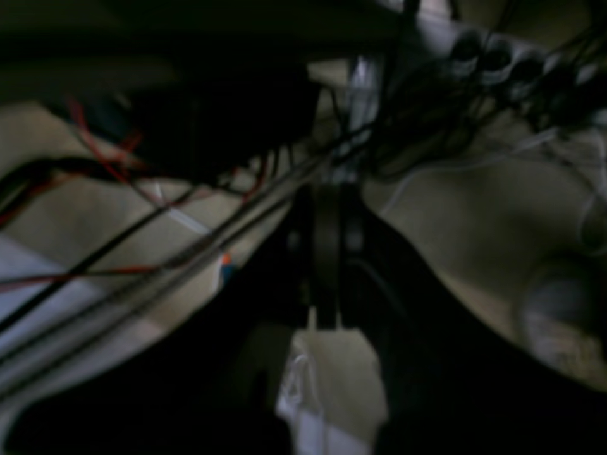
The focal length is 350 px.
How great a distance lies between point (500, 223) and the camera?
360mm

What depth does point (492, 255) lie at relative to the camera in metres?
0.375

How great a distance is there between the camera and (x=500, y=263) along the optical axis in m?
0.375

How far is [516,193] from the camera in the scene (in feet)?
1.125

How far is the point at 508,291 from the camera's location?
0.383 metres

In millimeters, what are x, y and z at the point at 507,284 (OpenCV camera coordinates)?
(237, 66, 381)

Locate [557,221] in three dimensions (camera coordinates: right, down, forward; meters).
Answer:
(0.266, -0.006, 0.338)

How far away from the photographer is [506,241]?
14.35 inches

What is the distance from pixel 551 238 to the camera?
13.65 inches

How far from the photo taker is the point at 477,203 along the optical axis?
361 mm

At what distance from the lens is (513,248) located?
0.365m
